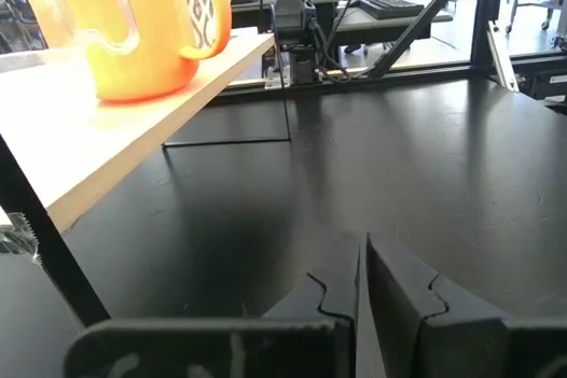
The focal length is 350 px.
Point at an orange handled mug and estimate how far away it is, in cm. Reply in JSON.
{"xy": [135, 29], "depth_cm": 18.2}
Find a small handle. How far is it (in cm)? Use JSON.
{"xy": [190, 53], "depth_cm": 22.3}
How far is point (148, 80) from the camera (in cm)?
21.5
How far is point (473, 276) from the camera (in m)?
0.267
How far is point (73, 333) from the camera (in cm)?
25.5
